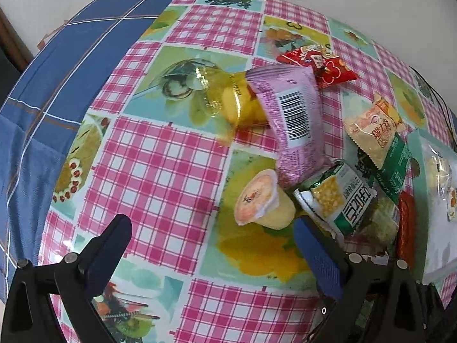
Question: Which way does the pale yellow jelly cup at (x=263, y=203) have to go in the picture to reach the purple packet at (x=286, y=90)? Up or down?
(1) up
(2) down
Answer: 1

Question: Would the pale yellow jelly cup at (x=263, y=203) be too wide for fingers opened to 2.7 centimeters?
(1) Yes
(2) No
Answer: 1

